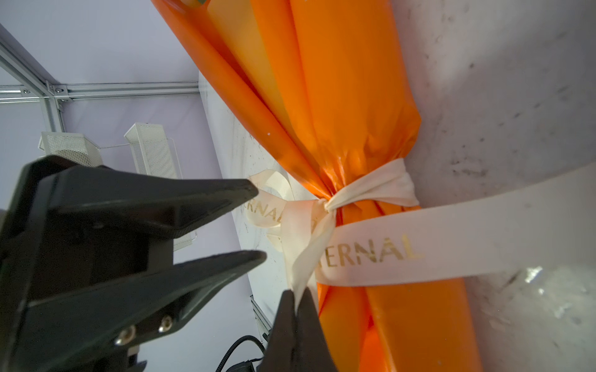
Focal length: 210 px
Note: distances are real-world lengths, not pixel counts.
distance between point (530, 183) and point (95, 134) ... 88 centimetres
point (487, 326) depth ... 10 centimetres
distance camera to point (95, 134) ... 62 centimetres
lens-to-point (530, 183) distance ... 8 centimetres
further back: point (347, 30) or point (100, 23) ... point (100, 23)
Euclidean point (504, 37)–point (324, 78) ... 7 centimetres
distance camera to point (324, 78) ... 9 centimetres
